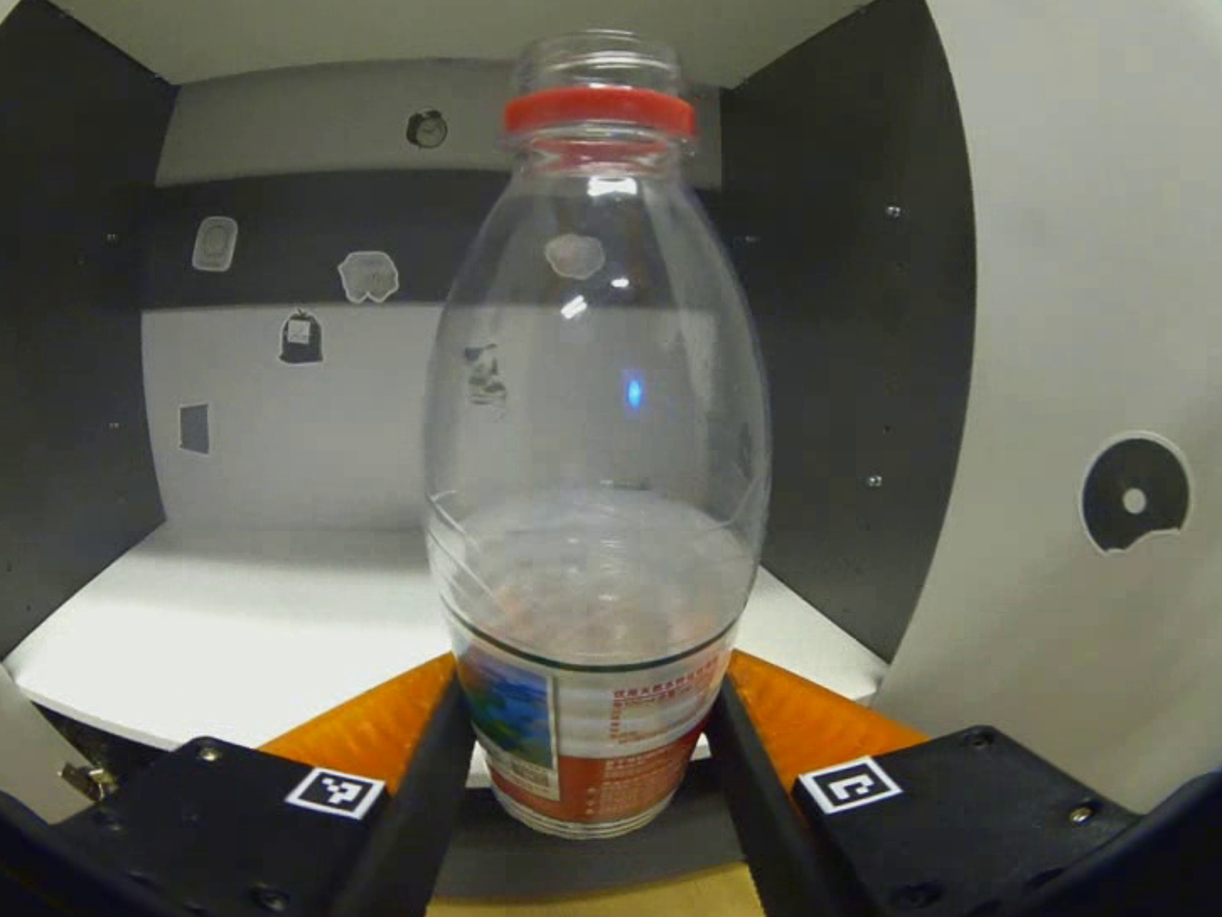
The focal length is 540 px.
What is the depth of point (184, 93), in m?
0.309
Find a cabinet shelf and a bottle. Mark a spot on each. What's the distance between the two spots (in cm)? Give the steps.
Cabinet shelf: pixel (216, 619), depth ≈ 24.2 cm
Bottle: pixel (595, 450), depth ≈ 7.4 cm
Difference across the image ≈ 26.8 cm
Depth difference = 24.2 - 7.4 = 16.8 cm
Straight-line distance = √(difference across the image² + depth difference²) = √(26.8² + 16.8²) = 31.6 cm
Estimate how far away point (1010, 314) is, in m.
0.160
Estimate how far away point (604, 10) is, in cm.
28.9
